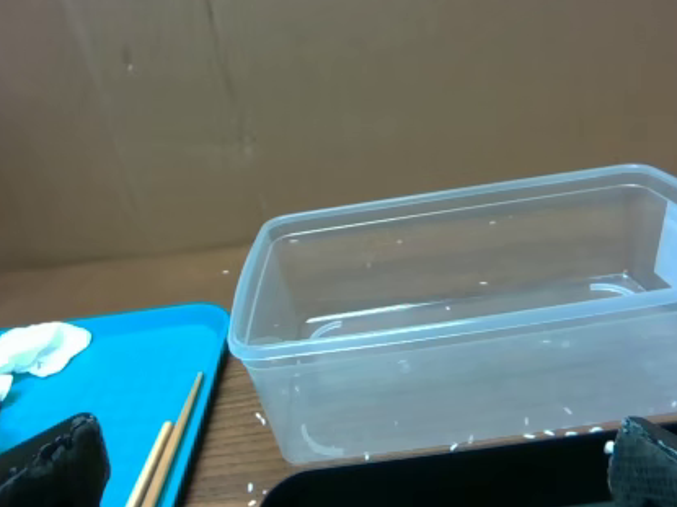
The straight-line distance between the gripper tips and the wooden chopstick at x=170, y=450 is 293 mm.
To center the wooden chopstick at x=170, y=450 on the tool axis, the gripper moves 122 mm to the left and 191 mm down.
